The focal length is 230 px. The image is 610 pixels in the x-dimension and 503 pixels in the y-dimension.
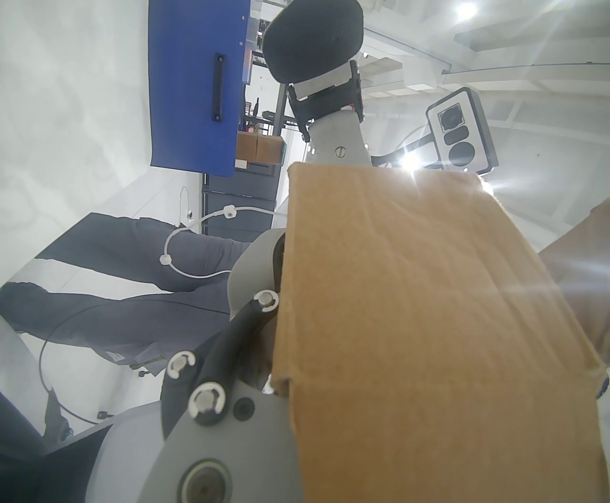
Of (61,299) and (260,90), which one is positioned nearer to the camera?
(61,299)

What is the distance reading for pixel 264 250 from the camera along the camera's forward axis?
10.5 cm

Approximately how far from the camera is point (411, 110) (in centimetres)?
561.5

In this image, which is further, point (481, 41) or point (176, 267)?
point (481, 41)

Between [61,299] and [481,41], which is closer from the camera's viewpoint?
[61,299]

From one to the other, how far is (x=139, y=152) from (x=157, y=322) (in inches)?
16.68

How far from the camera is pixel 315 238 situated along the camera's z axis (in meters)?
0.078

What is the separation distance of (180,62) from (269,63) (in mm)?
494

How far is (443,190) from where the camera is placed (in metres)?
0.093

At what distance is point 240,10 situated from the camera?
45.9cm

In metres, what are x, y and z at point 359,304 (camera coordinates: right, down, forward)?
(0.018, 0.015, 0.065)

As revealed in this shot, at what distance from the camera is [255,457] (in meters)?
0.050

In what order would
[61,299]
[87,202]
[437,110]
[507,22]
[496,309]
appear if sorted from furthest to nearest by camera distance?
[507,22] → [61,299] → [87,202] → [437,110] → [496,309]

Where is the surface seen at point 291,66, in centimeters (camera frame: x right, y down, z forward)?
(-0.3, -11.1, 13.2)

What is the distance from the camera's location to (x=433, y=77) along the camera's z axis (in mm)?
4733

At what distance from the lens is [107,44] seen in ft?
0.927

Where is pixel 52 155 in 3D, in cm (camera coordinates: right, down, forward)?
(-25.9, -10.1, 22.2)

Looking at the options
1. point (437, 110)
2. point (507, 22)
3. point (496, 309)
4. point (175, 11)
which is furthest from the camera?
point (507, 22)

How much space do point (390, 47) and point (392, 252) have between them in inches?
260.02

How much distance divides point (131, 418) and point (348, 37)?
56.7 centimetres

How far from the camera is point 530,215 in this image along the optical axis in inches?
156.10

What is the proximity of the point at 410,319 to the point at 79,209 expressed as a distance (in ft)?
1.263

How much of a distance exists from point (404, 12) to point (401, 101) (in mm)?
1902
